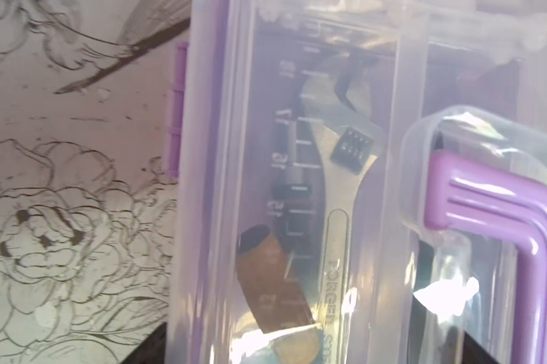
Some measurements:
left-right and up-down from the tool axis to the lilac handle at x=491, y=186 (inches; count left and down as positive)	[-2.2, -1.5]
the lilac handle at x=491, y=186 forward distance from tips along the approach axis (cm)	2.5
